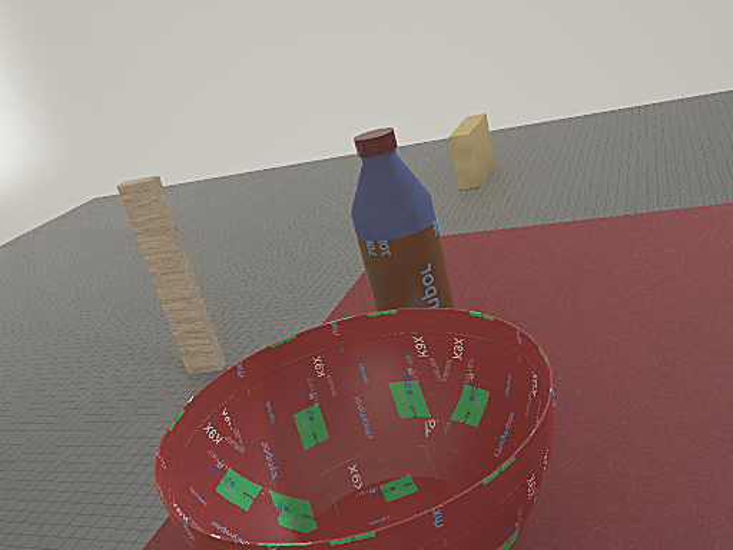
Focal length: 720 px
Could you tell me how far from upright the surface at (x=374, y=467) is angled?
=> 42°
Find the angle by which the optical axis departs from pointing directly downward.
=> 69°
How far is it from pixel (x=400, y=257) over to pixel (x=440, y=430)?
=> 5.8 inches
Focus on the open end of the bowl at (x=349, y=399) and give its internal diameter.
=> 7.4 inches
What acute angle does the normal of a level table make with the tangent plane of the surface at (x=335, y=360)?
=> 13°
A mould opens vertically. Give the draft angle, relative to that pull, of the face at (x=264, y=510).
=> 37°
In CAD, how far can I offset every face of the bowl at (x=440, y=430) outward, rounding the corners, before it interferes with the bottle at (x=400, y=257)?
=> 3.9 inches
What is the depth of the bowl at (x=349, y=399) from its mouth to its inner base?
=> 3.5 inches
